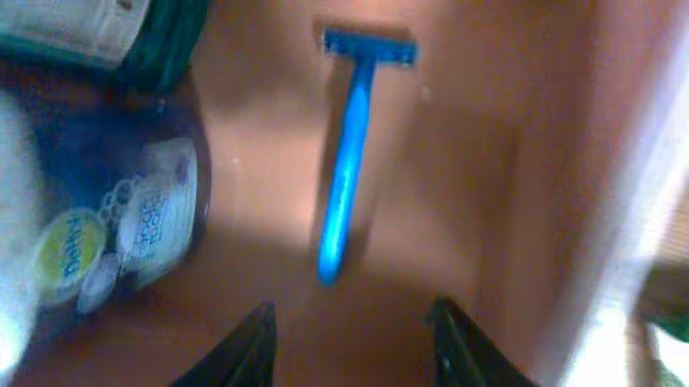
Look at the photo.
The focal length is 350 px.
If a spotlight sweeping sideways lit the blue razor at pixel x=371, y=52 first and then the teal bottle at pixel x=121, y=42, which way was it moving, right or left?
left

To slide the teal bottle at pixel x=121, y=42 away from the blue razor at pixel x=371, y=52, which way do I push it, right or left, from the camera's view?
left

